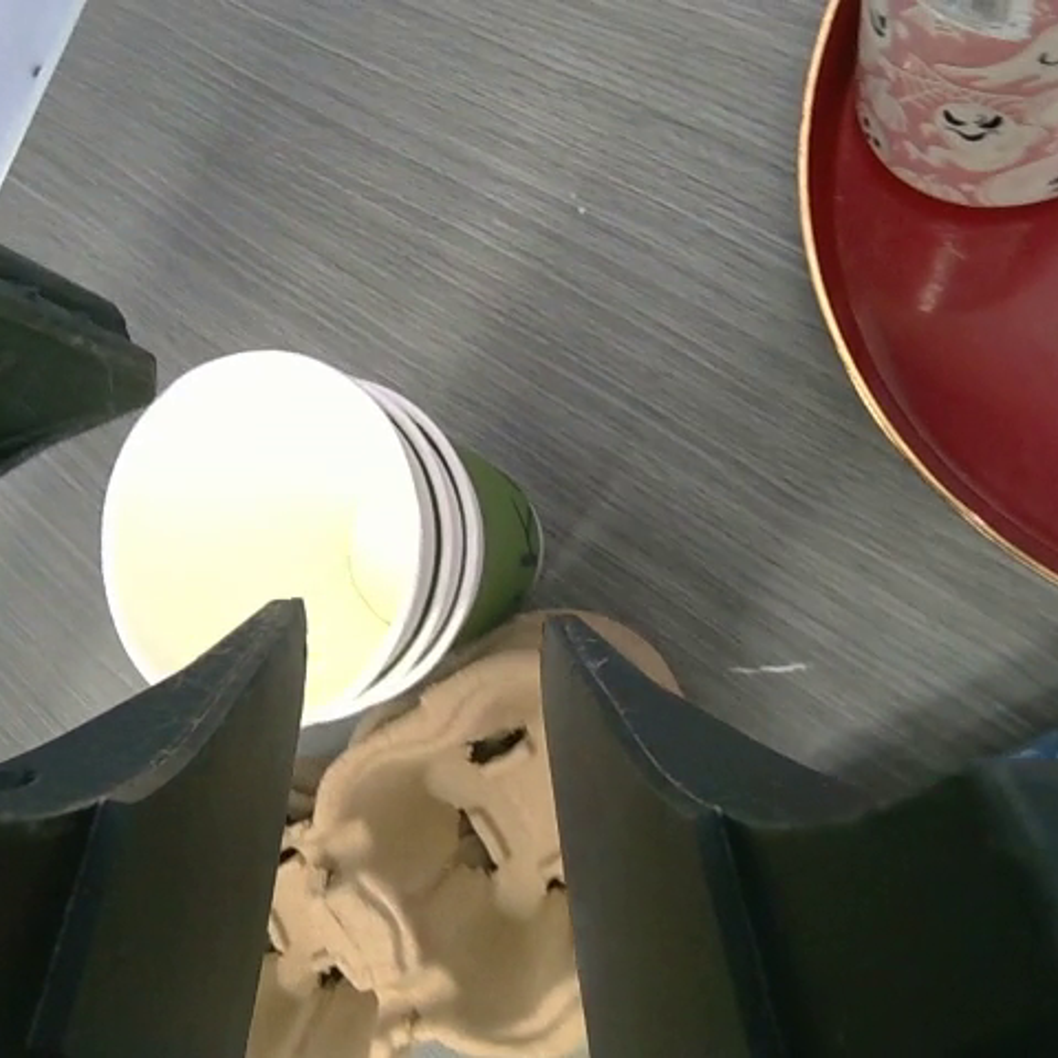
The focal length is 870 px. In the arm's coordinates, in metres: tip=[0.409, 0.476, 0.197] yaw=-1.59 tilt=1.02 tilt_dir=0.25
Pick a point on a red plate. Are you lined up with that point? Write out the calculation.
Red plate: at (984, 325)
Spot straight below the gripper: (619, 620)
Gap right in the image ~ 0.114 m
Gap up in the image ~ 0.091 m
Image right, in the arm's axes = (cos(yaw), sin(yaw)) = (cos(-1.59), sin(-1.59)) = (-0.019, -1.000)
Image up, in the arm's axes = (-sin(yaw), cos(yaw)) = (1.000, -0.019)
Move = gap right * image right + gap up * image up = 0.114 * (-0.019, -1.000) + 0.091 * (1.000, -0.019) = (0.089, -0.116) m
Goal = tip + move = (0.409, 0.476) + (0.089, -0.116) = (0.498, 0.360) m
Length of the move = sqrt(0.089**2 + (-0.116)**2) = 0.146 m
Lined up (within 0.02 m)? 0.146 >= 0.02, so no
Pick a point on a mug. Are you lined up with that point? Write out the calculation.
Mug: at (992, 100)
Spot straight below the gripper: (619, 620)
Gap right in the image ~ 0.106 m
Gap up in the image ~ 0.123 m
Image right, in the arm's axes = (cos(yaw), sin(yaw)) = (cos(-1.59), sin(-1.59)) = (-0.019, -1.000)
Image up, in the arm's axes = (-sin(yaw), cos(yaw)) = (1.000, -0.019)
Move = gap right * image right + gap up * image up = 0.106 * (-0.019, -1.000) + 0.123 * (1.000, -0.019) = (0.121, -0.108) m
Goal = tip + move = (0.409, 0.476) + (0.121, -0.108) = (0.530, 0.368) m
Length of the move = sqrt(0.121**2 + (-0.108)**2) = 0.162 m
Lined up (within 0.02 m)? 0.162 >= 0.02, so no
